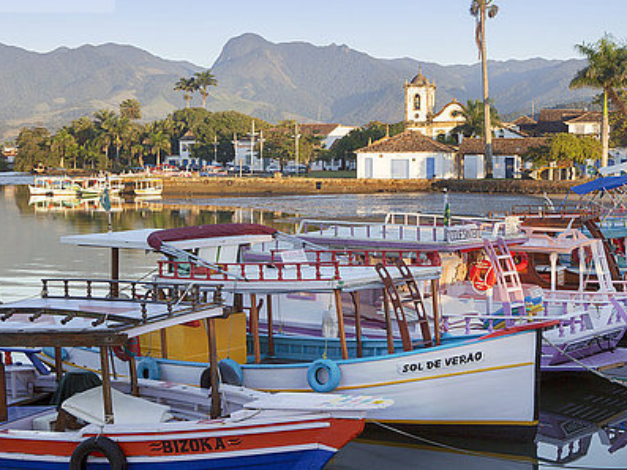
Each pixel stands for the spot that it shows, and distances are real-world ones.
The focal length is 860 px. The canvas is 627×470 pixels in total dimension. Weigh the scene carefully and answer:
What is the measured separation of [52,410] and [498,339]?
638 centimetres

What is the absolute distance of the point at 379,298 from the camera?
15.7 meters

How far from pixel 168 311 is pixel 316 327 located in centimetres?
457

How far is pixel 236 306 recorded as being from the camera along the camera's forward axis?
13.9m

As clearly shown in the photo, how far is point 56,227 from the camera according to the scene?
50220mm

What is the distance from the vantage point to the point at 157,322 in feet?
35.6

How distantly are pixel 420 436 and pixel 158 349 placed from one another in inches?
172

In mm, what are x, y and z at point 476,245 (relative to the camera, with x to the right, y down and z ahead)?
(3285, 208, 17340)

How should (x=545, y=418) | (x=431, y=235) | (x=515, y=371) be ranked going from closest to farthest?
1. (x=515, y=371)
2. (x=545, y=418)
3. (x=431, y=235)

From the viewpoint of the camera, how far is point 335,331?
1486 centimetres

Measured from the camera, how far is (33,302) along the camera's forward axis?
508 inches

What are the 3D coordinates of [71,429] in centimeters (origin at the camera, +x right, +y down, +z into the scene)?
(-315, 254, 1150)

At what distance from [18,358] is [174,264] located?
534 cm

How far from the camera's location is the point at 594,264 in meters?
20.3

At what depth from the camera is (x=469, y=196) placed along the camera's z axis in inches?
2844

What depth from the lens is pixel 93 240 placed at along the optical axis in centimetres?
1546

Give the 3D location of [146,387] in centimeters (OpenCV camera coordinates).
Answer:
(-234, 213, 1228)

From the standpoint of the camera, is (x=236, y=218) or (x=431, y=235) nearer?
(x=431, y=235)

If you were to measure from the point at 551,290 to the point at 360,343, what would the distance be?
248 inches

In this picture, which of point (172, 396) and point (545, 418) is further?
point (545, 418)

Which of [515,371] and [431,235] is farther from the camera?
[431,235]

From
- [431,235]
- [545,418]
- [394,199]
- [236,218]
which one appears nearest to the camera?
[545,418]

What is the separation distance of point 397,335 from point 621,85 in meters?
48.1
